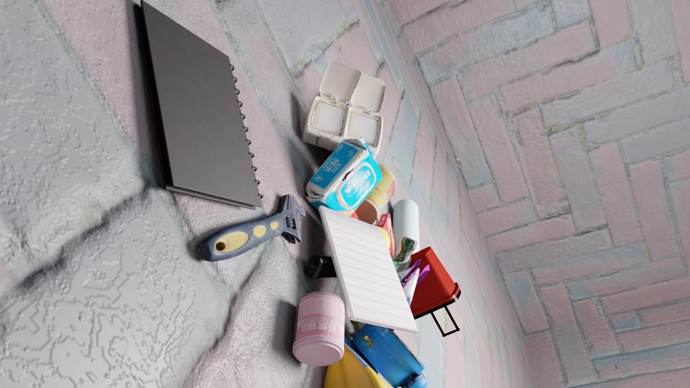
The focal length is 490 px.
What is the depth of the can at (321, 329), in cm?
66.1
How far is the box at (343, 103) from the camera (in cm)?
90.6
